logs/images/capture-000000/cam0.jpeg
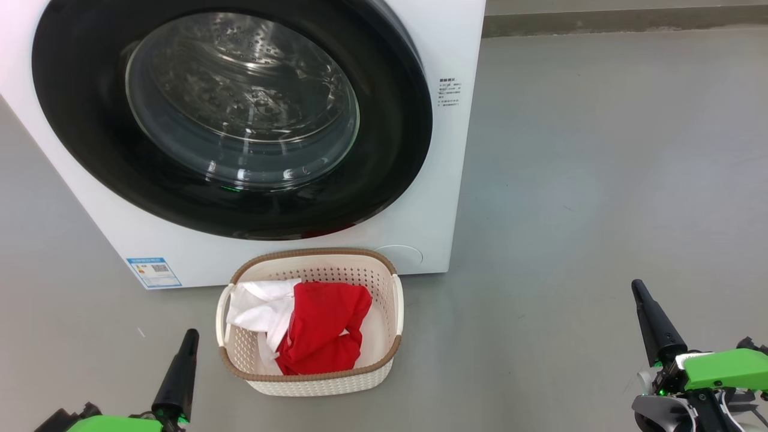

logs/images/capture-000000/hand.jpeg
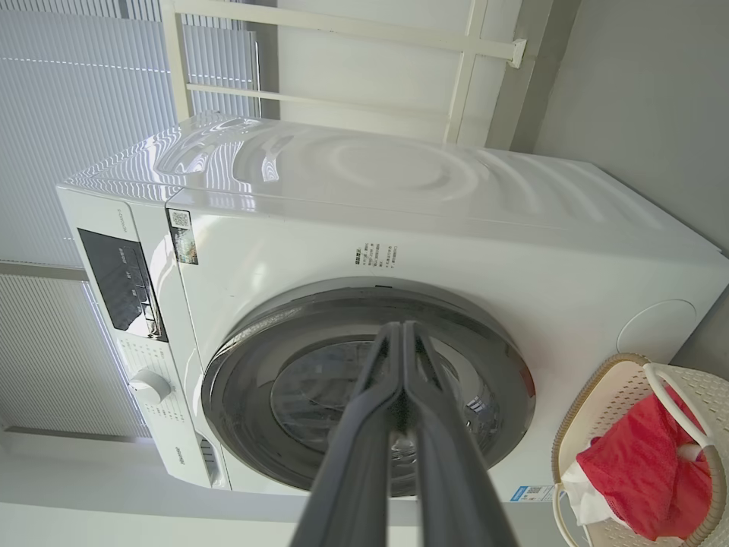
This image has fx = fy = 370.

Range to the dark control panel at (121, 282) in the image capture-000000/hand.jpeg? The dark control panel at (121, 282) in the image capture-000000/hand.jpeg appears at a camera distance of 0.47 meters.
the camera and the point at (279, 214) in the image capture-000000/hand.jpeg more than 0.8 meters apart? Nope.
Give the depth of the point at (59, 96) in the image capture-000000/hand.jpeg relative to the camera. The point at (59, 96) in the image capture-000000/hand.jpeg lies at roughly 1.34 meters from the camera.
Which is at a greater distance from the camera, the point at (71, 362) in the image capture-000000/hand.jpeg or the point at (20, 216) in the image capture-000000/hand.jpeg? Of the point at (71, 362) in the image capture-000000/hand.jpeg and the point at (20, 216) in the image capture-000000/hand.jpeg, the more distant from the viewpoint is the point at (71, 362) in the image capture-000000/hand.jpeg.
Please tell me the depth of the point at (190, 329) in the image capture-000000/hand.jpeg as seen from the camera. The point at (190, 329) in the image capture-000000/hand.jpeg lies at roughly 0.50 meters from the camera.
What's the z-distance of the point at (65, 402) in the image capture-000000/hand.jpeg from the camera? The point at (65, 402) in the image capture-000000/hand.jpeg lies at roughly 1.99 meters from the camera.
